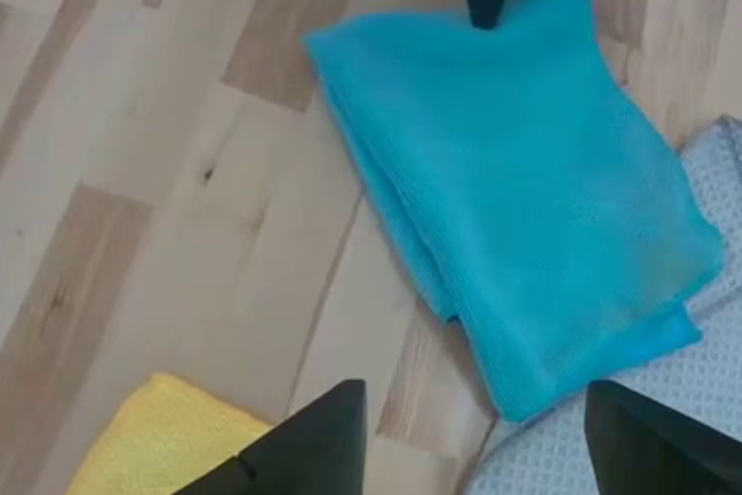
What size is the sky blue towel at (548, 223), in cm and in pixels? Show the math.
Actual size: about 21.5 cm
Endpoints: (436, 13), (624, 367)
Size in pixels = sqrt((624 - 436)^2 + (367 - 13)^2) = 401 px
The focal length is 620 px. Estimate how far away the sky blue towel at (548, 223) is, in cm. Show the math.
Distance = focal length * actual size / size in pixels = 620 * 21.5 / 401 = 33.2 cm
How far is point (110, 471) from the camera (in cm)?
27.5
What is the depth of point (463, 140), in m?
0.32
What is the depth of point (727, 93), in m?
0.37
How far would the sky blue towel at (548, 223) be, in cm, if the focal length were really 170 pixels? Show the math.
Distance = focal length * actual size / size in pixels = 170 * 21.5 / 401 = 9.1 cm
